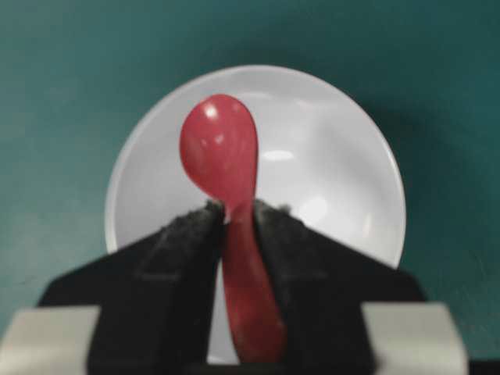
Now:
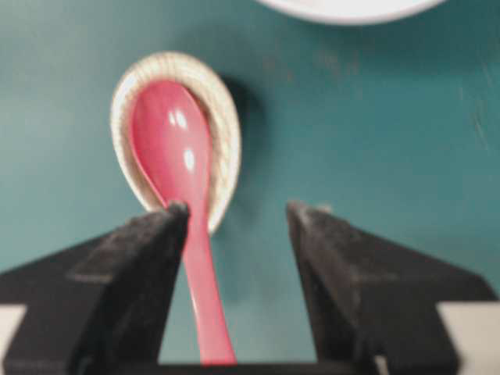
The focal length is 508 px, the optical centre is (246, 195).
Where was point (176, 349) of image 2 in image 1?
out of view
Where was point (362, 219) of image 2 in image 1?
out of view
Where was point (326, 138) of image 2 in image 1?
out of view
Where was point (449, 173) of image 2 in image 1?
out of view
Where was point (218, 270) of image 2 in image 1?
out of view
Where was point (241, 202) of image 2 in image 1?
out of view
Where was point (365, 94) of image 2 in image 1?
out of view
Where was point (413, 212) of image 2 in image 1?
out of view
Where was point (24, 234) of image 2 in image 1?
out of view
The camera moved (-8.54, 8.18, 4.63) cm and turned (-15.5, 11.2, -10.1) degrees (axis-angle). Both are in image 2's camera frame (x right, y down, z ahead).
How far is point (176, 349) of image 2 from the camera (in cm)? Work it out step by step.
Same point in image 1: out of view, so can't triangulate
Estimated depth ≈ 28.2 cm
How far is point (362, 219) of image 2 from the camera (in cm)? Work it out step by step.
Same point in image 1: out of view, so can't triangulate
Estimated depth ≈ 27.1 cm
